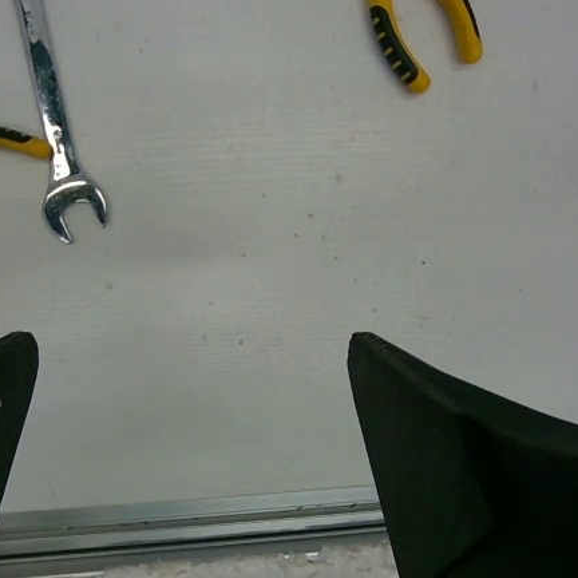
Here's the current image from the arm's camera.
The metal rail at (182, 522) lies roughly 25 centimetres from the fingertips.
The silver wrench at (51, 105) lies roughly 22 centimetres from the fingertips.
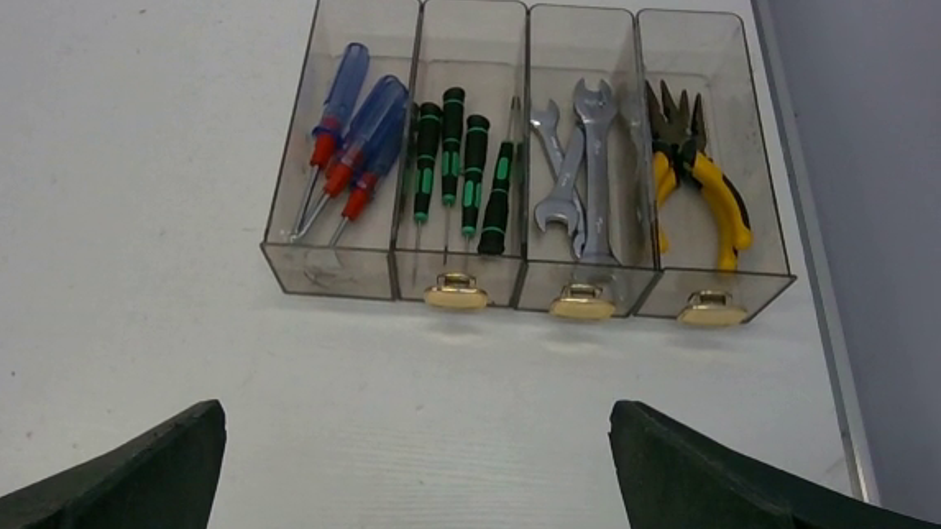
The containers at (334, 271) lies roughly 27 centimetres from the fingertips.
